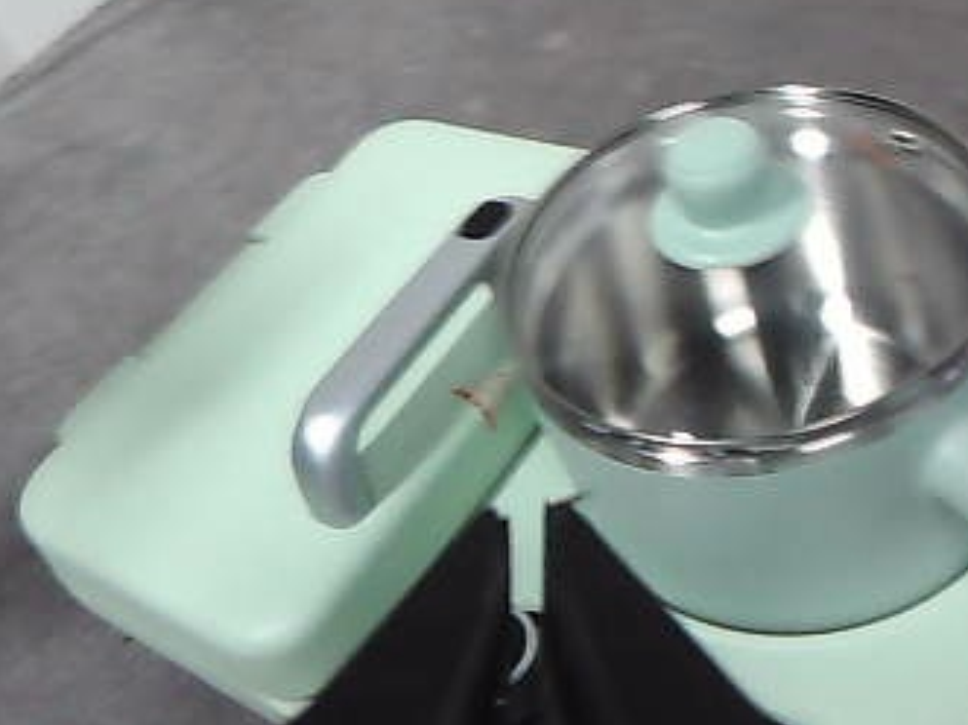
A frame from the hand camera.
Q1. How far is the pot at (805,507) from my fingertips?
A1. about 25.5 cm

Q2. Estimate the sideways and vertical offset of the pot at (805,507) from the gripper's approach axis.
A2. 7.8 cm to the right / 12.9 cm down

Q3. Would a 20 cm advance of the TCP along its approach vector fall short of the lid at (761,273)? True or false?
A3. true

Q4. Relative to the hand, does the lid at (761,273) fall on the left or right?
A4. right

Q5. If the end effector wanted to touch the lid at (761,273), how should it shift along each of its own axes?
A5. 7.1 cm to the right / 8.0 cm down / 25.7 cm forward

